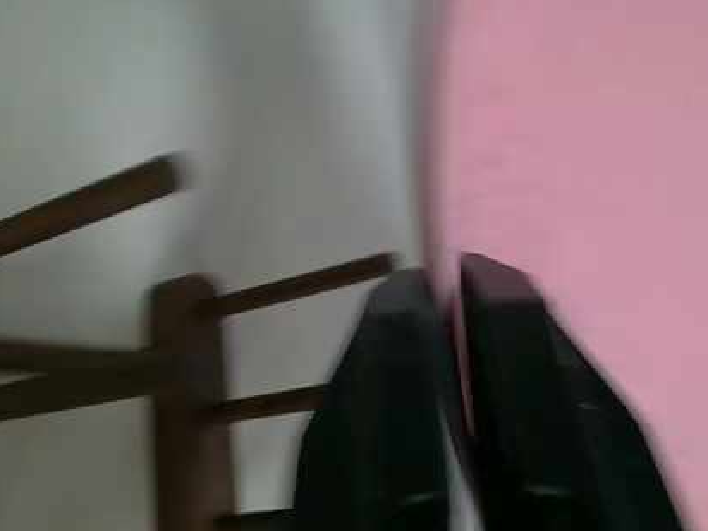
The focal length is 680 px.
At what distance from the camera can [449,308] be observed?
3.34 inches

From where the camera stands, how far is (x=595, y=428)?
0.066 metres

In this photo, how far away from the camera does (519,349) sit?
0.236 feet

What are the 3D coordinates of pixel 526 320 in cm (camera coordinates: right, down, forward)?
(1.9, 0.6, 7.5)

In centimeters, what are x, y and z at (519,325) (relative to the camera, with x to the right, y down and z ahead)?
(1.8, 0.7, 7.4)

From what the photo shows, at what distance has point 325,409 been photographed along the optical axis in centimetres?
6.9

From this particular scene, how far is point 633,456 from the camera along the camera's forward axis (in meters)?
0.066

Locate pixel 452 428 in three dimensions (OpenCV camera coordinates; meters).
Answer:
(0.011, 0.018, 0.076)

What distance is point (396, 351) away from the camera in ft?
0.233

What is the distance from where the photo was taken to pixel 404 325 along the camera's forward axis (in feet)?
0.244

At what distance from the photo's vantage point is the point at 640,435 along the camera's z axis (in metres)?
0.068

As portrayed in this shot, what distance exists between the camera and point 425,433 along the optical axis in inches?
2.54
